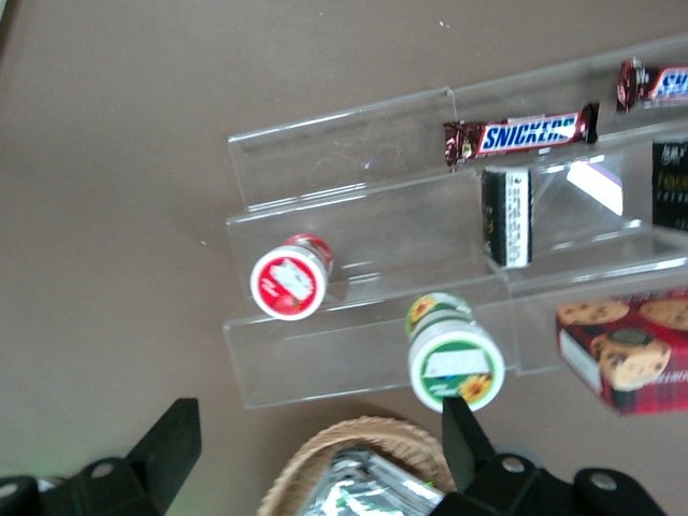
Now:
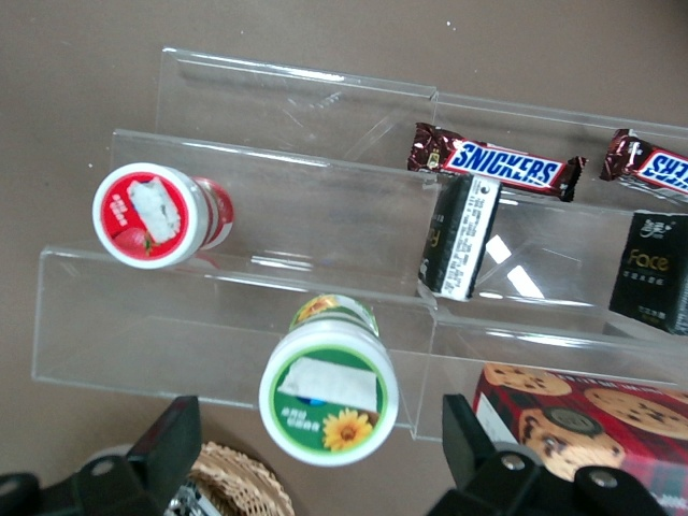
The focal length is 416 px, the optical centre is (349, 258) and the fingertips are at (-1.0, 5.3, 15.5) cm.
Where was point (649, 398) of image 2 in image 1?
out of view
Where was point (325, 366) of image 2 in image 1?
[448, 354]
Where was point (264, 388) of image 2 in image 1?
[416, 378]
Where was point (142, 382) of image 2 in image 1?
[316, 391]
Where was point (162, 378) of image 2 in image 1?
[329, 385]
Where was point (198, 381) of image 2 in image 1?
[354, 379]
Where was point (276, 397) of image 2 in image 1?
[424, 381]
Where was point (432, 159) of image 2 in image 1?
[465, 149]
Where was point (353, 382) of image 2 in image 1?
[469, 358]
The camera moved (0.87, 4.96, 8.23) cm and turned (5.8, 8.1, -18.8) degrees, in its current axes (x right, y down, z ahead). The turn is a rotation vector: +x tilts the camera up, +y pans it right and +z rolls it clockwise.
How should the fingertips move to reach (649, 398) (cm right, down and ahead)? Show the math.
Match in image 1: out of view, so can't triangulate
Depth by eye: about 22.2 cm
Right of the camera: about 16.3 cm
Down from the camera: about 7.6 cm
From the fingertips = (right, down, depth) - fingertips = (16.3, 7.6, 22.2) - (-1.0, 5.3, 15.5) = (17.3, 2.3, 6.7) cm
Would closing now pinch that exact spot? no
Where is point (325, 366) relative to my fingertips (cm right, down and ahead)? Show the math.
Match in image 1: (448, 354)
Lens distortion: small
Corrected for the turn = (448, 354) rotated by (-5.8, -8.1, 18.8) degrees = (347, 415)
Disparity in y = 415 - 366 = 49 px
Pixels from centre = 415 - 258 = 157 px
Depth = (focal length * move down - pixels from centre * move ahead) / disparity = (416 * 4.96 - 157 * 8.23) / 49 = (2063.36 - 1292.11) / 49 = 771.25 / 49 = 15.7 cm
Right of the camera = (x - centre x) * depth / focal length = (325 - 349) * 15.7 / 416 = -0.9 cm
Down from the camera = (y - centre y) * depth / focal length = (366 - 258) * 15.7 / 416 = 4.1 cm
From the fingertips = (right, down, depth) - fingertips = (-0.9, 4.1, 15.7) - (-1.0, 5.3, 15.5) = (0.1, -1.2, 0.2) cm
Would closing now pinch that exact spot? maybe
